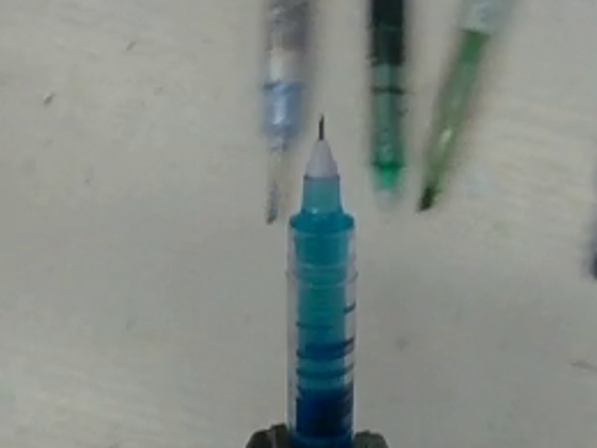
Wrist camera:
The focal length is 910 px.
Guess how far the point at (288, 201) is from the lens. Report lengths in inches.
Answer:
9.3
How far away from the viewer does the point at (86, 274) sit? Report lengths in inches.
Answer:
9.7
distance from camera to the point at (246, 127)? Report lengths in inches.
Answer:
9.4
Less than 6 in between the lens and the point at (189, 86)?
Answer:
Nope
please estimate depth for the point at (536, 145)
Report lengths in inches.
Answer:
8.8
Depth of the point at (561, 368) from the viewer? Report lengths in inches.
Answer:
8.7
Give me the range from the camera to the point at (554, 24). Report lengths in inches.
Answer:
8.8
